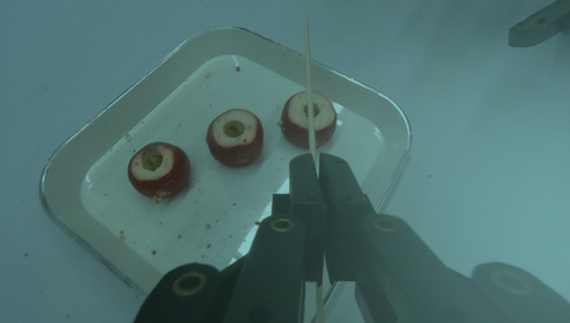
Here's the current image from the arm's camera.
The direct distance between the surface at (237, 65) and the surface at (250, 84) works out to 0.8 inches.
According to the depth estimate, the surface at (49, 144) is 6.7 inches from the camera.
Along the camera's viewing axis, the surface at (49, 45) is 8.3 inches out.
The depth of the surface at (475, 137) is 6.9 inches.
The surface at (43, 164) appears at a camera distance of 6.5 inches.
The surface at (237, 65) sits 7.8 inches from the camera.
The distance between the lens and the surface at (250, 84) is 7.5 inches.
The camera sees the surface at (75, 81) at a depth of 7.6 inches.
